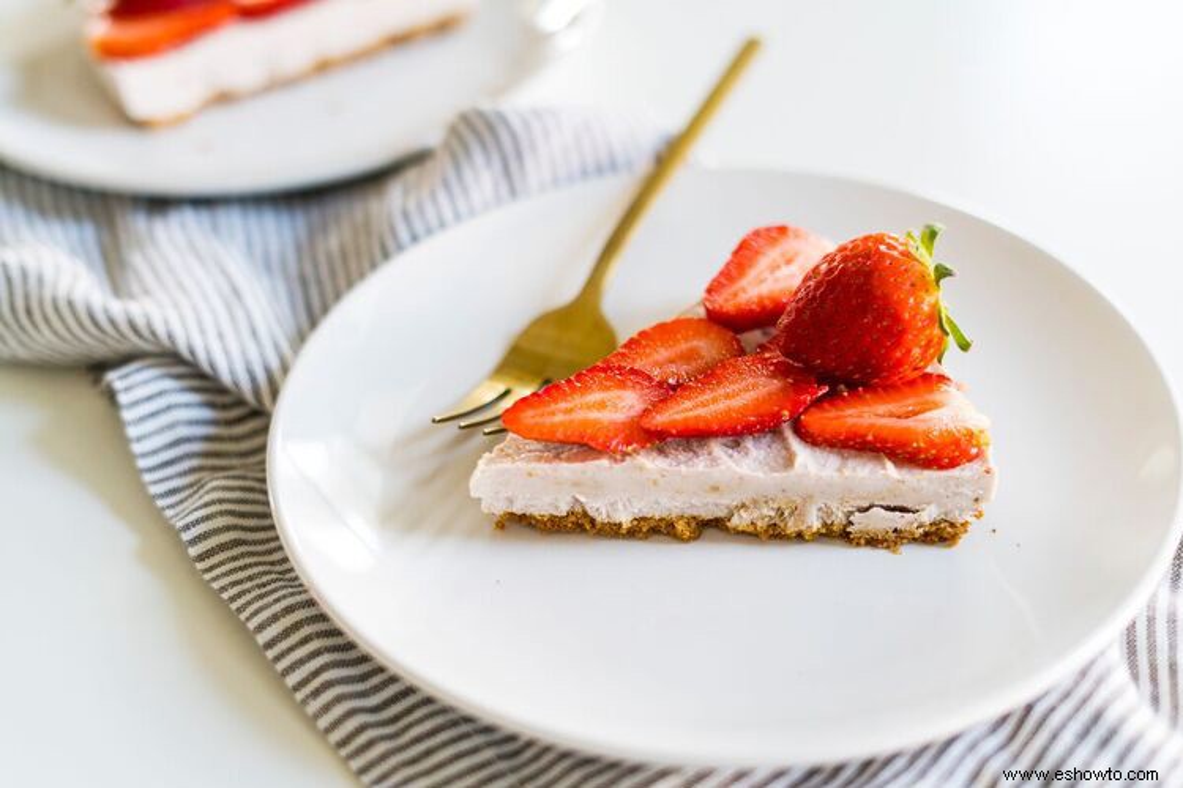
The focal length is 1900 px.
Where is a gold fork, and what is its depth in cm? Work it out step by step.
Position in the image: (585, 315)
Opposite edges: (485, 432), (759, 41)
Span in pixels = √((759 - 485)² + (432 - 41)²) = 477 px
Physical span ≈ 12.4 cm
Distance = focal length × physical span / span in pixels = 1900 × 12.4 / 477 = 49.4 cm
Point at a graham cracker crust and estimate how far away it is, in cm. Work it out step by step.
Position in the image: (724, 525)
Opposite edges: (497, 520), (961, 535)
Span in pixels = √((961 - 497)² + (535 - 520)²) = 464 px
Physical span ≈ 10.8 cm
Distance = focal length × physical span / span in pixels = 1900 × 10.8 / 464 = 44.2 cm
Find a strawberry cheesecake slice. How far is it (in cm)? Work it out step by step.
Position in the image: (764, 410)
Opposite edges: (470, 481), (967, 349)
Span in pixels = √((967 - 470)² + (481 - 349)²) = 514 px
Physical span ≈ 11.8 cm
Distance = focal length × physical span / span in pixels = 1900 × 11.8 / 514 = 43.6 cm
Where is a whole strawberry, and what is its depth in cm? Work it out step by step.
Position in the image: (871, 311)
Opposite edges: (781, 352), (951, 273)
Span in pixels = √((951 - 781)² + (352 - 273)²) = 187 px
Physical span ≈ 4.2 cm
Distance = focal length × physical span / span in pixels = 1900 × 4.2 / 187 = 42.7 cm
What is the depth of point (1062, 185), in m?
0.58
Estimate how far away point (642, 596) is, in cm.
42.9
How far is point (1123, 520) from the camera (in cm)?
42.5
